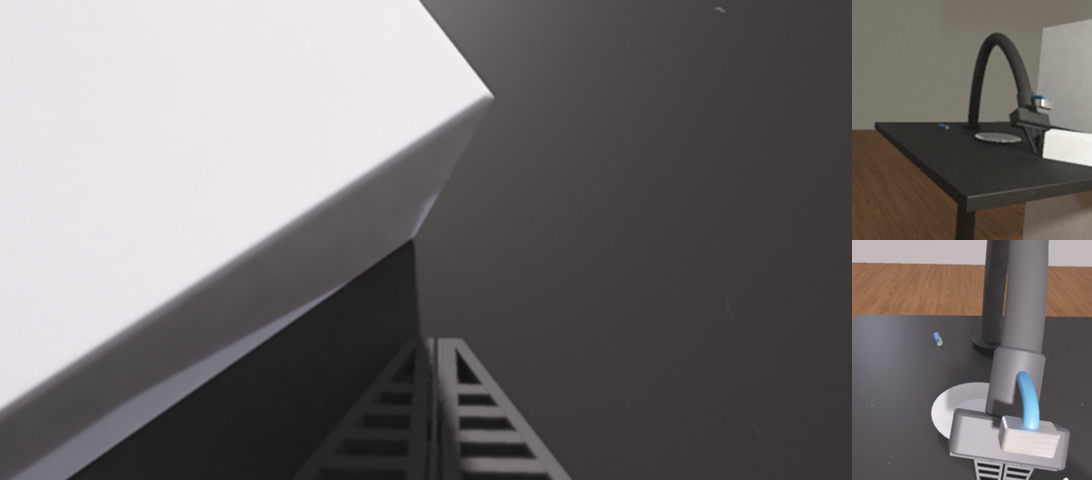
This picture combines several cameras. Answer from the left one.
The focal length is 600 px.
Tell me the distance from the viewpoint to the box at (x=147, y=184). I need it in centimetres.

6.5 centimetres.

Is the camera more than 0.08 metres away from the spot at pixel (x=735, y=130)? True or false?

True.

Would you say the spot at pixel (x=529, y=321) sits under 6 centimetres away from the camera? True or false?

False.

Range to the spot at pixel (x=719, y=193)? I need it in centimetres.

Looks like 16.2 centimetres.

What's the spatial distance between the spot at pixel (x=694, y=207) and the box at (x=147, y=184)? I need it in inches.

It comes to 5.4 inches.

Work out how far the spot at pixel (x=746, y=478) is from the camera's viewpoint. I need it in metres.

That's 0.145 metres.

